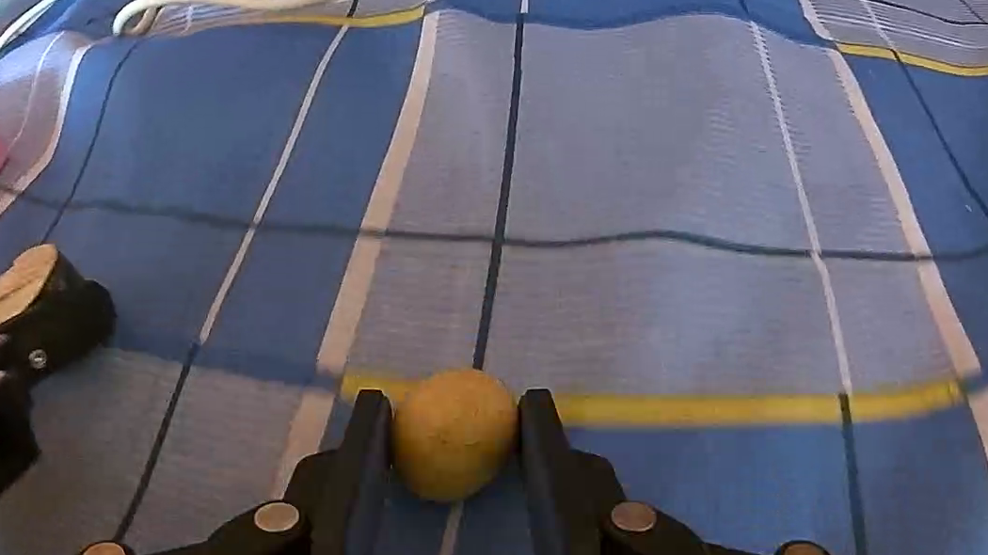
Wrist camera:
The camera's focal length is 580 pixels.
Hey, how wide's the small yellow-brown round fruit at (456,434)? Answer: 2.4 centimetres
Where along the depth axis is the small yellow-brown round fruit at (456,434), counting from the camera? Answer: 10.2 centimetres
